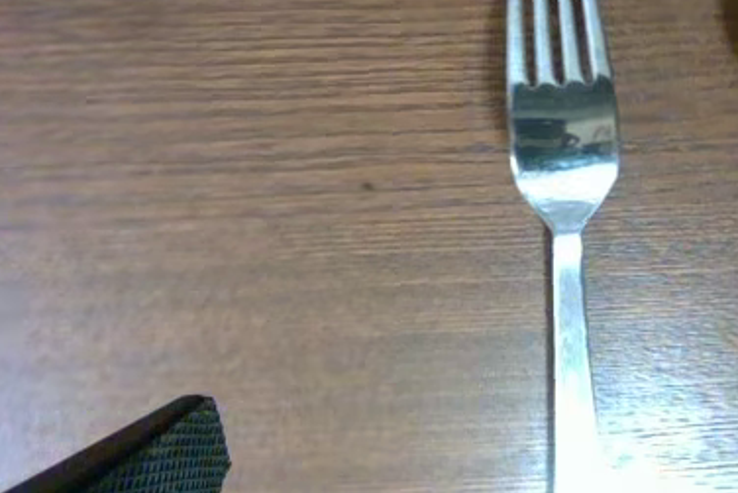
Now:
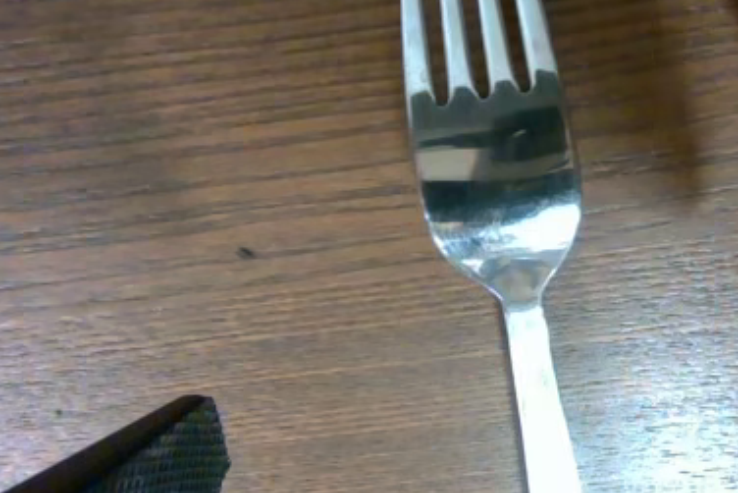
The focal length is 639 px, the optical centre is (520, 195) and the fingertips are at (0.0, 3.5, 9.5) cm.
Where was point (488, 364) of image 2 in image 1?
[532, 286]
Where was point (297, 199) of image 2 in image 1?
[410, 150]
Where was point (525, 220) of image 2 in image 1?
[580, 174]
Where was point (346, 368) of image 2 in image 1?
[428, 281]
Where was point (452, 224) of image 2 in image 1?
[532, 176]
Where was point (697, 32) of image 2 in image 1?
[702, 56]
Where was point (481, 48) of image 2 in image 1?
[560, 53]
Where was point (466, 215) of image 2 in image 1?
[541, 167]
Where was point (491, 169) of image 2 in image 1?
[562, 140]
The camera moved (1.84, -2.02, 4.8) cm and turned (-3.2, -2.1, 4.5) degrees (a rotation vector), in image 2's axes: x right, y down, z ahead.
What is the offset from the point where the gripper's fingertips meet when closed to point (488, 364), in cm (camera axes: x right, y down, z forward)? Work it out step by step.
Same point in image 1: (532, 286)
Lens distortion: small
Corrected for the turn = (532, 286) rotated by (3.2, 2.1, -4.5) degrees = (561, 248)
Shift in y = 248 − 364 = -116 px
Pixels from centre = 248 − 195 = 53 px
Depth = (focal length × move down − pixels from centre × move ahead) / shift = (639 × (-2.02) − 53 × 4.8) / (-116) = (-1290.78 − 254.4) / (-116) = -1545.18 / (-116) = 13.3 cm
Right of the camera = (x − centre x) × depth / focal length = (488 − 520) × 13.3 / 639 = -0.7 cm
Down from the camera = (y − centre y) × depth / focal length = (364 − 195) × 13.3 / 639 = 3.5 cm
Offset = (right, down, depth) − fingertips = (-0.7, 3.5, 13.3) − (0.0, 3.5, 9.5) = (-0.7, 0.0, 3.8) cm
Between the fingers? no
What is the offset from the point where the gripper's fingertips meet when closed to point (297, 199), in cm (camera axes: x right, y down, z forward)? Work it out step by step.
Same point in image 1: (410, 150)
Lens distortion: small
Corrected for the turn = (410, 150) rotated by (3.2, 2.1, -4.5) degrees = (429, 122)
Shift in x = 429 − 297 = 132 px
Pixels from centre = 429 − 520 = -91 px
Depth = (focal length × move right − pixels from centre × move ahead) / shift = (639 × 1.84 − (-91) × 4.8) / 132 = (1175.76 − (-436.8)) / 132 = 1612.56 / 132 = 12.2 cm
Right of the camera = (x − centre x) × depth / focal length = (297 − 520) × 12.2 / 639 = -4.3 cm
Down from the camera = (y − centre y) × depth / focal length = (199 − 195) × 12.2 / 639 = 0.1 cm
Offset = (right, down, depth) − fingertips = (-4.3, 0.1, 12.2) − (0.0, 3.5, 9.5) = (-4.3, -3.4, 2.7) cm
Between the fingers? no
